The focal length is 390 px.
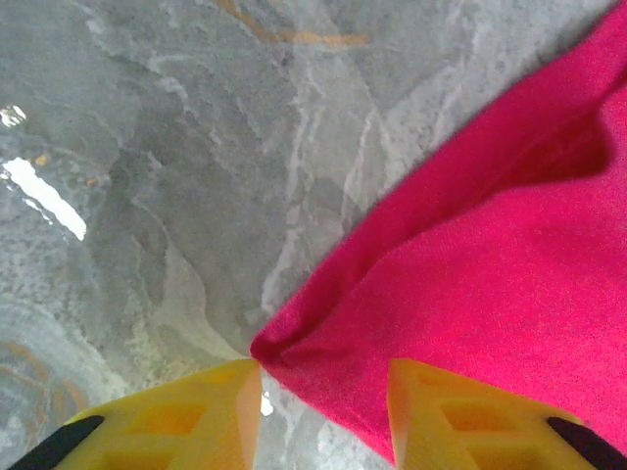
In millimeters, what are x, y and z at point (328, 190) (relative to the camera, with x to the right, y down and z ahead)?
(2, -10, 82)

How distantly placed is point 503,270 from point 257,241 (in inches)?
2.47

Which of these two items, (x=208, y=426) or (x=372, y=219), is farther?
(x=372, y=219)

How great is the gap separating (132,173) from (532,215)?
8.9 cm

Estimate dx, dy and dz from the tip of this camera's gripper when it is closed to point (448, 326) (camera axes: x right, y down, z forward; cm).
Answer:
(3.3, -1.1, 0.8)

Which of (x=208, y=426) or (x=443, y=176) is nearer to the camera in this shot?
(x=208, y=426)

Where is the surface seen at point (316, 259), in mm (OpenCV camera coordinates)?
(0, 6, 88)

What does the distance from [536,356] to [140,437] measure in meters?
0.108

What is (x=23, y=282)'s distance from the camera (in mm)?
73

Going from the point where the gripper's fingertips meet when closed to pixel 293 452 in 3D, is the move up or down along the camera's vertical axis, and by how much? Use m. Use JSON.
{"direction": "down", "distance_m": 0.028}

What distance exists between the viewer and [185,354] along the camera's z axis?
89mm

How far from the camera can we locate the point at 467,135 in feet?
0.276

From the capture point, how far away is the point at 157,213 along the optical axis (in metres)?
0.075

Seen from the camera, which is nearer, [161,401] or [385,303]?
[161,401]

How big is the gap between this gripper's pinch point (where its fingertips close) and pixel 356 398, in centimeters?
1.3

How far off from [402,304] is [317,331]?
0.072 feet

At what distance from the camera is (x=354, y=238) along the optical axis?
0.087m

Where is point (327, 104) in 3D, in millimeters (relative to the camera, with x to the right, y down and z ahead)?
(2, -26, 75)

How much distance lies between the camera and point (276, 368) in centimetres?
9.2

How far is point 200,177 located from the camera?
74 mm

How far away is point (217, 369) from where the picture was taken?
8.2 centimetres

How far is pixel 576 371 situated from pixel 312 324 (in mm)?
93

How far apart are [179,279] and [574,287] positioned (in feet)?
0.341

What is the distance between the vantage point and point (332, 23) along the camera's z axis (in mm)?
70

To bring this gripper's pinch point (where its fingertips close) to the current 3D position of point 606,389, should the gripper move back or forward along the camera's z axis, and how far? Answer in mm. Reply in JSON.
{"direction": "forward", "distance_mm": 38}
